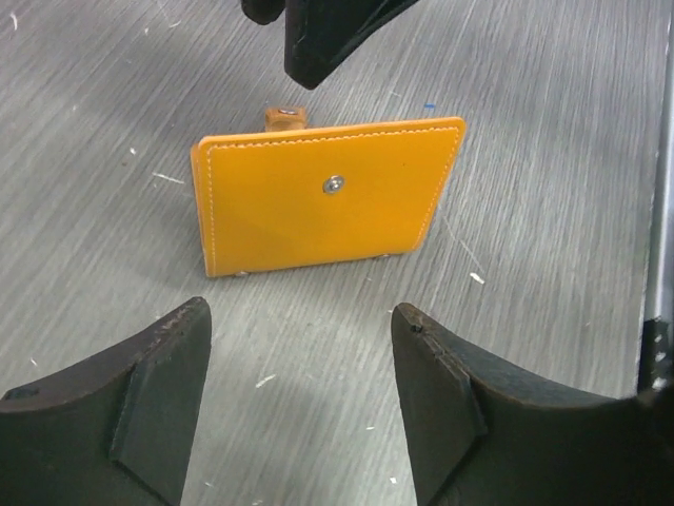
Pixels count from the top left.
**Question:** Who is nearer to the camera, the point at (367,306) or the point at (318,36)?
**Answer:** The point at (318,36).

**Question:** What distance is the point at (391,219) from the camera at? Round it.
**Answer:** 21 centimeters.

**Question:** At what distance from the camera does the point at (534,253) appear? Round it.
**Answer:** 26 centimeters.

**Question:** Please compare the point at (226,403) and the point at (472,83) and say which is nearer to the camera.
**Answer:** The point at (226,403).

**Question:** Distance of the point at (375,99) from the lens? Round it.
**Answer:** 28 centimeters.

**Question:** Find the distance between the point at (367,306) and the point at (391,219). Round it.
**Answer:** 5 centimeters.

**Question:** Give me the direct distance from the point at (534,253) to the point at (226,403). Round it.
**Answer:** 18 centimeters.

